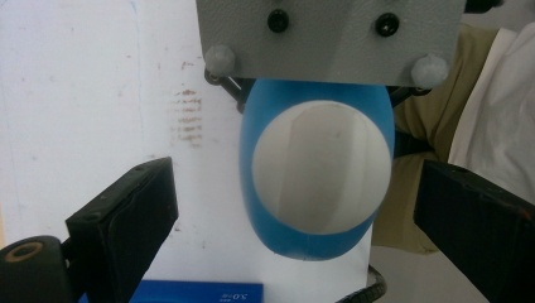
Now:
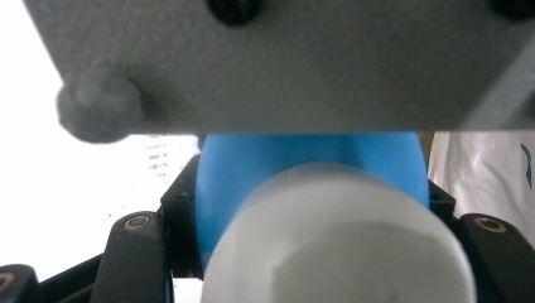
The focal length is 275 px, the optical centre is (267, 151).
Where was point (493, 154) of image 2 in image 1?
[517, 146]
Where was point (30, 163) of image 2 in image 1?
[82, 126]
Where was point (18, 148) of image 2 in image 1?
[72, 111]
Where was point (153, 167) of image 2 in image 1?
[188, 136]
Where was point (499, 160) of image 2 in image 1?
[522, 152]
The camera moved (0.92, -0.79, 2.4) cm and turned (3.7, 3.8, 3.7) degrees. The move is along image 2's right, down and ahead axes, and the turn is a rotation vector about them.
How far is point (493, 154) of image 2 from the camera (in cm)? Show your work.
Match in image 1: (517, 146)
Lens distortion: small
Corrected for the turn = (517, 146) rotated by (-3.7, -3.8, -3.7) degrees = (485, 149)
Shift in x = 485 − 493 = -8 px, too small to triangulate
Depth ≈ 34.5 cm
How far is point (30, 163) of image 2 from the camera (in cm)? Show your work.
Match in image 1: (82, 126)
Lens distortion: small
Corrected for the turn = (82, 126) rotated by (-3.7, -3.8, -3.7) degrees = (54, 156)
Shift in x = 54 − 30 = 24 px
Pixels from centre = 54 − 267 = -213 px
Depth = (focal length × move right − pixels from centre × move ahead) / shift = (275 × 0.92 − (-213) × 2.4) / 24 = (253 − (-511.2)) / 24 = 764.2 / 24 = 31.8 cm
